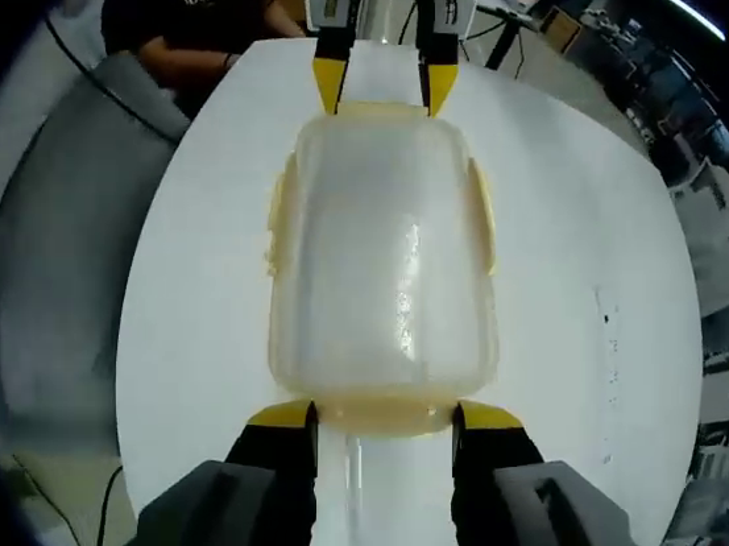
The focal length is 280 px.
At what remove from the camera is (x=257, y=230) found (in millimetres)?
258

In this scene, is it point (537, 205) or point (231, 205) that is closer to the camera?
point (231, 205)

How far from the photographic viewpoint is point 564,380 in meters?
0.242

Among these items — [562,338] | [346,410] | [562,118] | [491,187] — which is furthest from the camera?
[562,118]

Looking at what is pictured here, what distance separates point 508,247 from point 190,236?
0.344m

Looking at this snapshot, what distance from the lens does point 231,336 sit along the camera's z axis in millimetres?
224

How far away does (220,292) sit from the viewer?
0.235 metres

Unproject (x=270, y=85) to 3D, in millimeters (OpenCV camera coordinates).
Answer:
(-144, -282, 332)

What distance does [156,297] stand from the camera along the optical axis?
0.224 meters

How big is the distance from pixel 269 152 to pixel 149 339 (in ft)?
0.792

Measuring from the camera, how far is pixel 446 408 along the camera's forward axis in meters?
0.106

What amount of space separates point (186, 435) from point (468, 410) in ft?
0.817

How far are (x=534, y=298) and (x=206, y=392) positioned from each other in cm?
34.8

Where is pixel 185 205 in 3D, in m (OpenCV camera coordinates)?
(-0.200, -0.077, 0.258)

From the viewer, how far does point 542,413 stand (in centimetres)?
22.9

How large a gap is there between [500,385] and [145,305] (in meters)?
0.368

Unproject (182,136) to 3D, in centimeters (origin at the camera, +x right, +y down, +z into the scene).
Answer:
(-25.9, -19.4, 29.7)

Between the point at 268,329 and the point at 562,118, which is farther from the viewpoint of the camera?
the point at 562,118

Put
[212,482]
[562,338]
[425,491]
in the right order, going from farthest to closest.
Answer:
1. [562,338]
2. [425,491]
3. [212,482]

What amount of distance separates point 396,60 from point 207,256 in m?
0.439

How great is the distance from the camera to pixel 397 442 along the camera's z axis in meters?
0.212

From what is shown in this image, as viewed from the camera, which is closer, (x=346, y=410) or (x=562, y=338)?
(x=346, y=410)

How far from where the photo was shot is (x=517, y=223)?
11.66 inches
